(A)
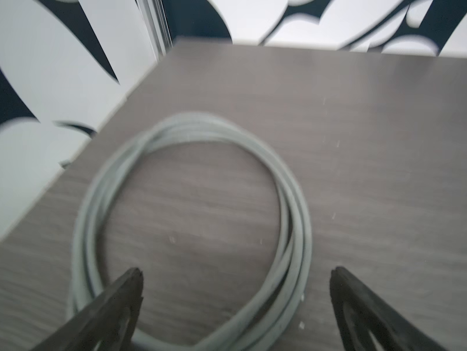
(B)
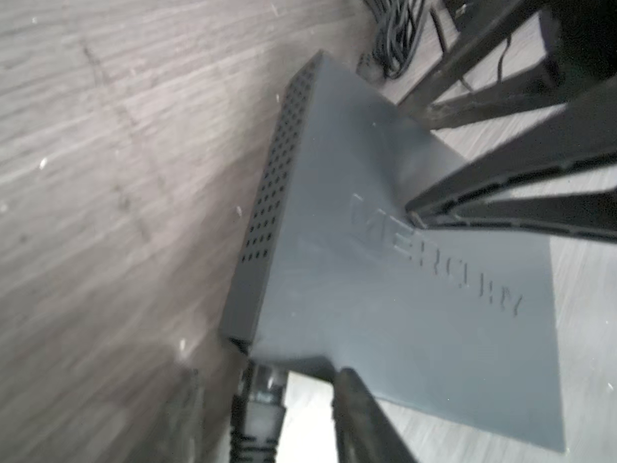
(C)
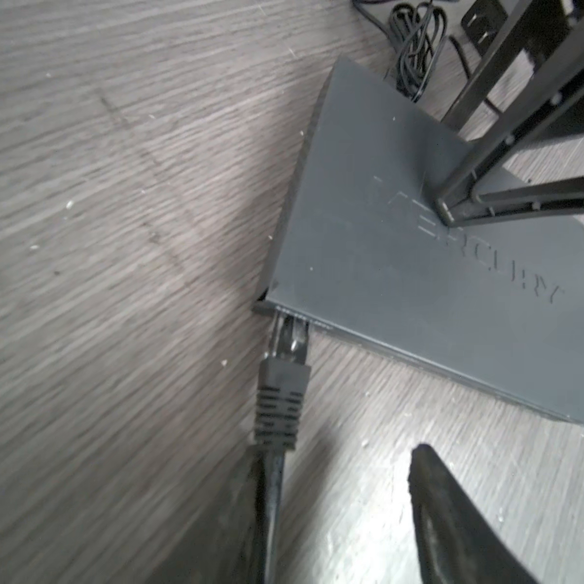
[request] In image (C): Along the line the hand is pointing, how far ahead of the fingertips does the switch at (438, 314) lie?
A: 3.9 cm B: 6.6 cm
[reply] A
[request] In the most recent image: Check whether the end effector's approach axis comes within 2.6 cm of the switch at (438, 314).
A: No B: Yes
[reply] A
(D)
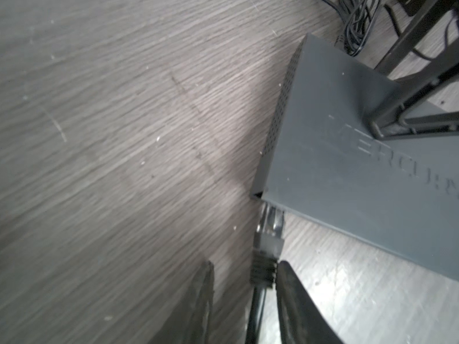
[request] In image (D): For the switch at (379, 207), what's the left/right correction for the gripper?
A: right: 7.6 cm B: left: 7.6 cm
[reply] A
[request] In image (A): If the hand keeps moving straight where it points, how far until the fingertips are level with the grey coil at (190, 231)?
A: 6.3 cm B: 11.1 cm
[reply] A
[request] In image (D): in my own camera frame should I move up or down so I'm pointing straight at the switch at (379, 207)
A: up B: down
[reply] A
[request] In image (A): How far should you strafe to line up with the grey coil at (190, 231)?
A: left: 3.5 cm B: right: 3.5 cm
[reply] A
